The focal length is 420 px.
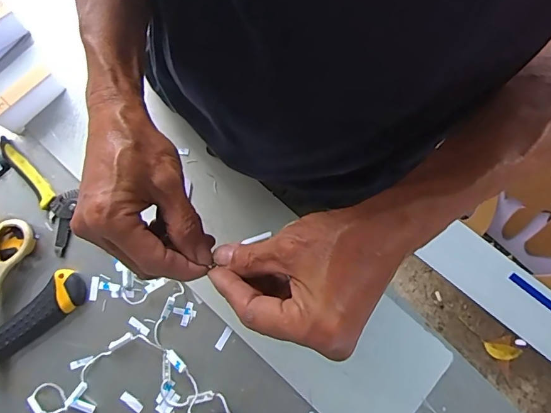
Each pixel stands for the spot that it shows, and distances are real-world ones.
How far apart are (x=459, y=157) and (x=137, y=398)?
0.389 m

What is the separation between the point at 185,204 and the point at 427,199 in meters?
0.154

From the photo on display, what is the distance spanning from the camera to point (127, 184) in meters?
0.256

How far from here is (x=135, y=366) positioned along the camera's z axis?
1.480 feet

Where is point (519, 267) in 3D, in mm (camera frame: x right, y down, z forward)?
(692, 170, 1246)

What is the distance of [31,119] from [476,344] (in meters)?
1.230

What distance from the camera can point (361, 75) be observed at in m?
0.278

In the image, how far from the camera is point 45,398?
1.439 ft

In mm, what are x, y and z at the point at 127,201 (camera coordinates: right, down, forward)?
(-91, -4, 255)

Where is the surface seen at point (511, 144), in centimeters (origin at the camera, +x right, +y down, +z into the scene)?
(15.2, -4.1, 27.8)

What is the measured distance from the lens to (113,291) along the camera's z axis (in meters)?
0.462

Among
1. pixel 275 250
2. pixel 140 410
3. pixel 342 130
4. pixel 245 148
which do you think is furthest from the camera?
pixel 140 410

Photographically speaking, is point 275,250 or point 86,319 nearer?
point 275,250

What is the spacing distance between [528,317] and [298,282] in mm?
1223

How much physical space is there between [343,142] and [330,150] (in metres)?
0.014

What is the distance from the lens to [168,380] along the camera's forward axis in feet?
1.477

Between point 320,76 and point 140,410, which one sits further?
point 140,410

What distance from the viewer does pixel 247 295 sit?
0.871 feet

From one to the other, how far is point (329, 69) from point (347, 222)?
0.348 feet

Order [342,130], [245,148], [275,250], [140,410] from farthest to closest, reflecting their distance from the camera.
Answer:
[140,410] → [245,148] → [342,130] → [275,250]

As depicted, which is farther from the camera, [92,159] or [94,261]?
[94,261]

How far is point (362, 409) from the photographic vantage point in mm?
455

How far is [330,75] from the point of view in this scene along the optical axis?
0.284 metres
